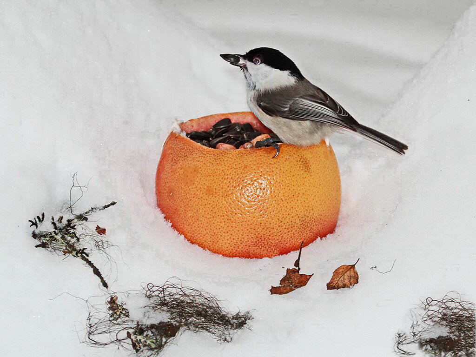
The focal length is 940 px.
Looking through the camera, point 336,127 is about 58.0 centimeters away.
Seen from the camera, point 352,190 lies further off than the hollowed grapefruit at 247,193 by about 8.3 centimeters.
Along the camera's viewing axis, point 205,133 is 60.7 centimeters out.
